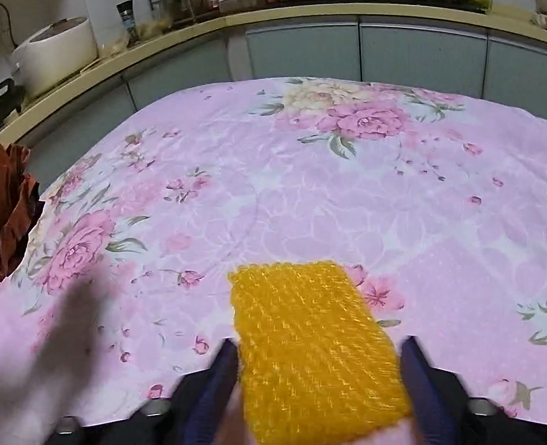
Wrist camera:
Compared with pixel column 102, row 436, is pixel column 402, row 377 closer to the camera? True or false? False
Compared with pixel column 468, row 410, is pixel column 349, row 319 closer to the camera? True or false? False
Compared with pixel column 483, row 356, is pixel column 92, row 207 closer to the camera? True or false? False
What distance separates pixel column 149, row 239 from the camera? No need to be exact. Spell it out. Twenty-one centimetres
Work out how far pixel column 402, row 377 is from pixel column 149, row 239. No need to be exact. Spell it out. Eighteen centimetres
